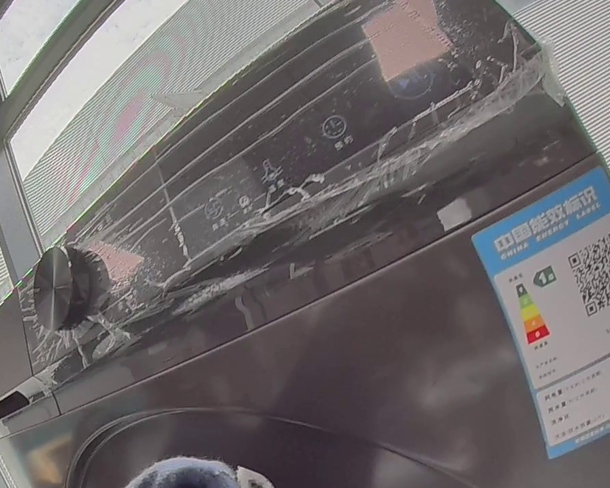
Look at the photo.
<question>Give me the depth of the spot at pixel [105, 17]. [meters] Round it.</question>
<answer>Approx. 1.13 m</answer>
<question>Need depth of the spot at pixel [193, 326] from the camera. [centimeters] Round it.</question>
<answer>Approx. 18 cm</answer>
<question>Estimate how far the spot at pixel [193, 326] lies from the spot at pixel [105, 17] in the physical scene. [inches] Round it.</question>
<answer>Approx. 60 in</answer>
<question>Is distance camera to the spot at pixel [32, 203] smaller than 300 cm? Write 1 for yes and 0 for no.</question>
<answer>1</answer>
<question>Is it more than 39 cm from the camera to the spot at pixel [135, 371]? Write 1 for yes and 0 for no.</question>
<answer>0</answer>
